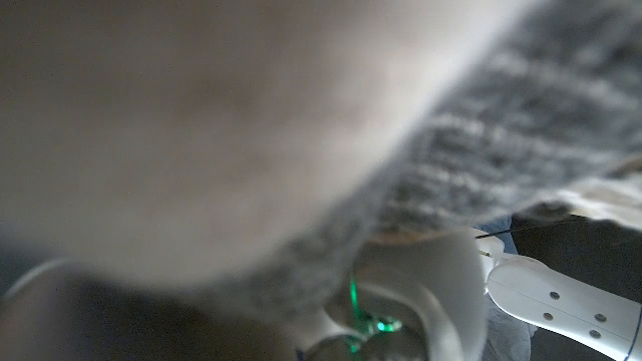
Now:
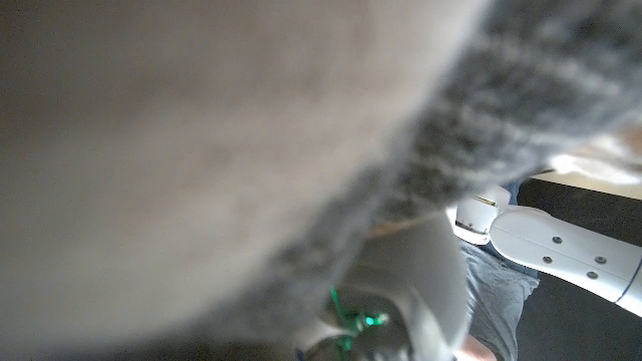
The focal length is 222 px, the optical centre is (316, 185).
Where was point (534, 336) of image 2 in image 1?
out of view
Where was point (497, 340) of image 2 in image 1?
out of view
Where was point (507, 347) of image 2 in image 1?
out of view
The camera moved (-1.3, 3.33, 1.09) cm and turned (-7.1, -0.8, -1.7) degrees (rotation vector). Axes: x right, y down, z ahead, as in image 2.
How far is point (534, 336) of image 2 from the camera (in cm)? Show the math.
In image 1: out of view, so can't triangulate
Estimated depth ~ 134.6 cm
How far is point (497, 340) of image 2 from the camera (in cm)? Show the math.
In image 1: out of view, so can't triangulate
Estimated depth ~ 101.6 cm
